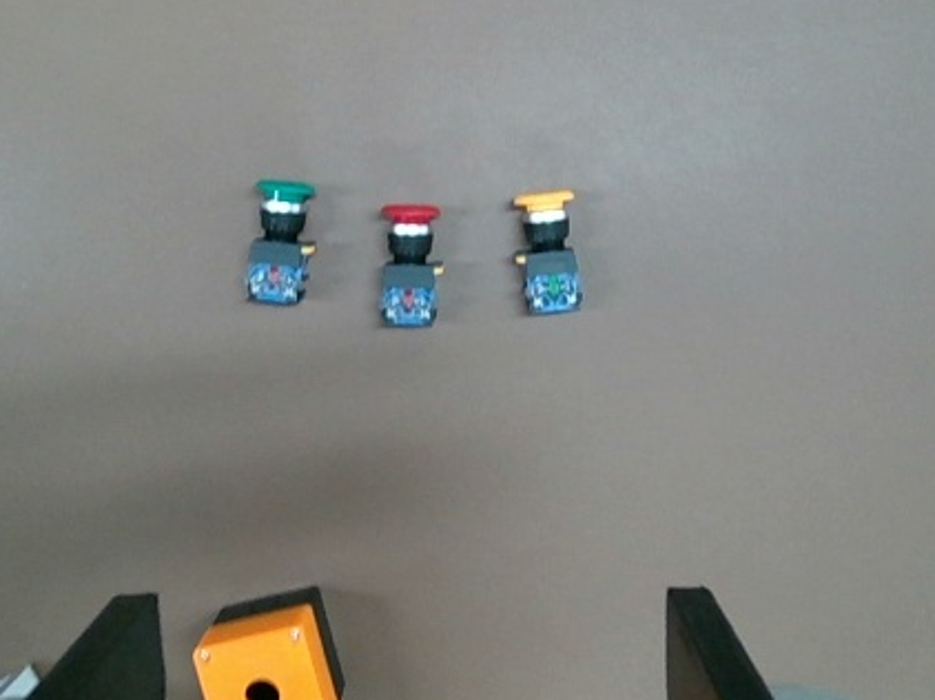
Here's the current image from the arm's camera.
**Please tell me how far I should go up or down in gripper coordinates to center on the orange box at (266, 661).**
21.0 centimeters down

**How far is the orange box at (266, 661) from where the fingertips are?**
42.1 centimeters

